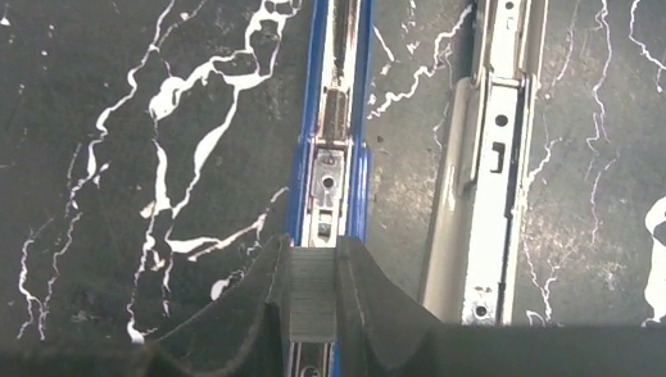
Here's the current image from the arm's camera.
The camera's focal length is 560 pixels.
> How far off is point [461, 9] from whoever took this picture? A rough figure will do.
24 centimetres
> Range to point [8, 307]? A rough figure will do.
23 centimetres
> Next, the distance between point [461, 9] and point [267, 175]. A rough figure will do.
11 centimetres
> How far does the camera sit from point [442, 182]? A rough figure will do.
23 centimetres
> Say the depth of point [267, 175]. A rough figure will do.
24 centimetres
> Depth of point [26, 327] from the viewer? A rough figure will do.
23 centimetres
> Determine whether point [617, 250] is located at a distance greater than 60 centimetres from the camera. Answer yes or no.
no
